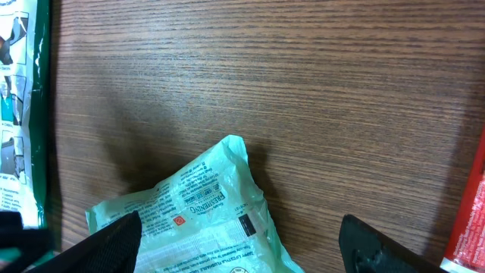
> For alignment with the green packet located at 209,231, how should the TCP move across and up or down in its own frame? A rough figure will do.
2 centimetres left, then 3 centimetres down
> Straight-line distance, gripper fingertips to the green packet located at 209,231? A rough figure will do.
approx 4 centimetres
